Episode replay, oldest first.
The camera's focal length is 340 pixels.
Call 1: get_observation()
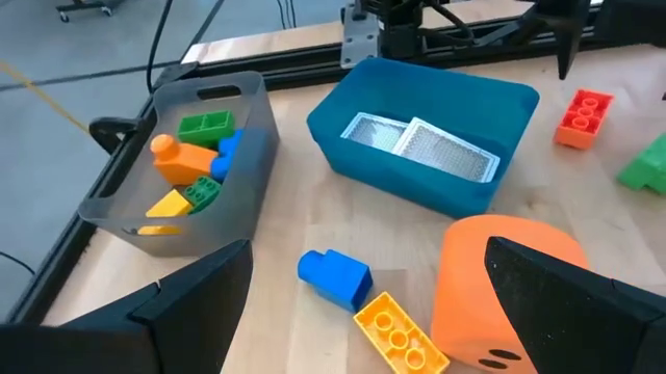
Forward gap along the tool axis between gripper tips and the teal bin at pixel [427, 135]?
8.9 in
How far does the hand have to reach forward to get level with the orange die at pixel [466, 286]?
2.6 in
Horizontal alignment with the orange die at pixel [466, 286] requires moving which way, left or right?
right
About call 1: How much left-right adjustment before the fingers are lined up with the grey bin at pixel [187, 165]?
6.9 in left
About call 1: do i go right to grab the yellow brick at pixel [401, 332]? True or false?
true
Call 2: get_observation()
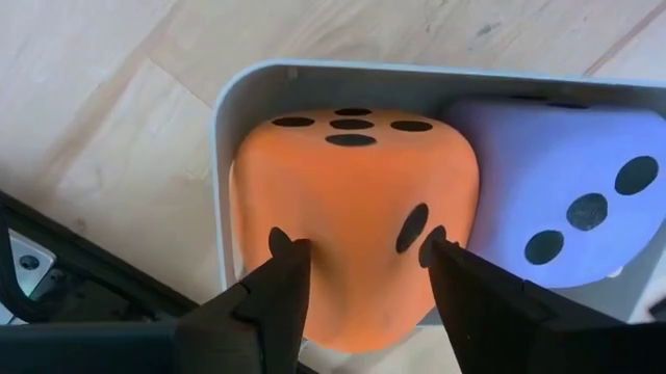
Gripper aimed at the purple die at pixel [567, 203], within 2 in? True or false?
false
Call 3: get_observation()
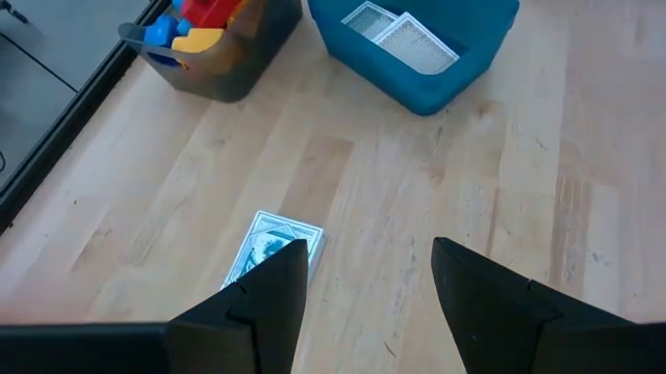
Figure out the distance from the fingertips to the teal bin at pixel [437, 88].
9.3 in
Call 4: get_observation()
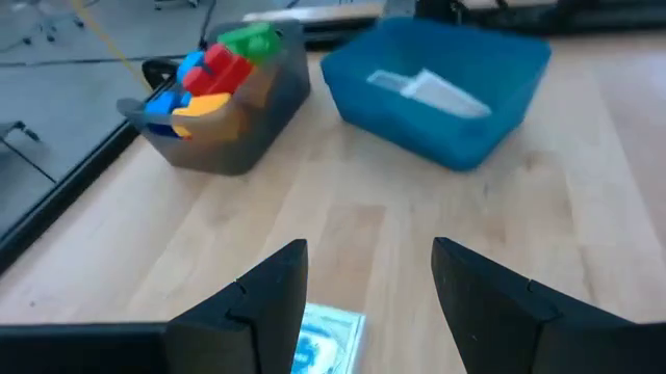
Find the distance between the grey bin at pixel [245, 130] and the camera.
13.0 in
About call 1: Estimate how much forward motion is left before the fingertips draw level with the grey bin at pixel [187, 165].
10.3 in
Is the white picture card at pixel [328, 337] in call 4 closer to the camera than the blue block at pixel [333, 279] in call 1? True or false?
true
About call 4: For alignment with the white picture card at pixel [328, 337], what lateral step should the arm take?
0.6 in left
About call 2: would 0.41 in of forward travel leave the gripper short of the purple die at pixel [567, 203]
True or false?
true
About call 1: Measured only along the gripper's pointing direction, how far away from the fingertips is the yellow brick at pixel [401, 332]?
3.6 in
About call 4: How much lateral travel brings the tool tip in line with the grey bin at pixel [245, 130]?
3.9 in left
